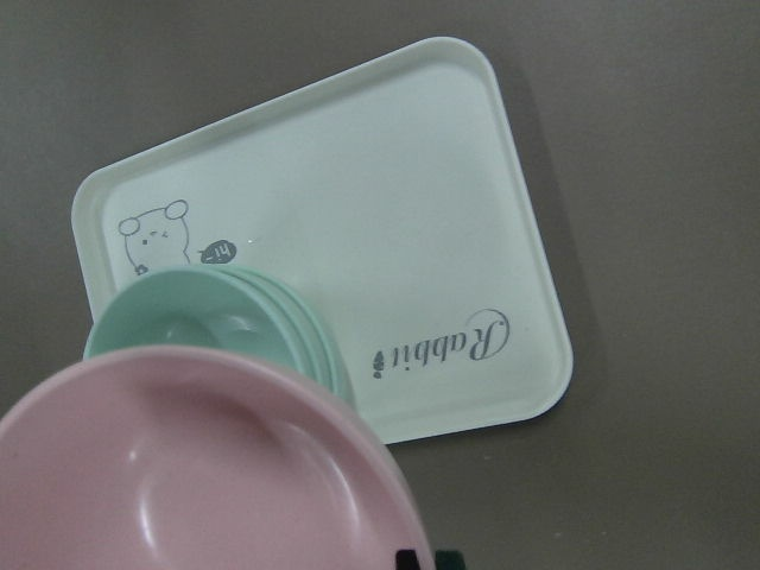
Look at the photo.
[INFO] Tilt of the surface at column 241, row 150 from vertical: 90°
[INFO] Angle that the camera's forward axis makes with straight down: 17°
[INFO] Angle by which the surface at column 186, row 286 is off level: 54°
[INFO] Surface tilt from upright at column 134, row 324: 33°
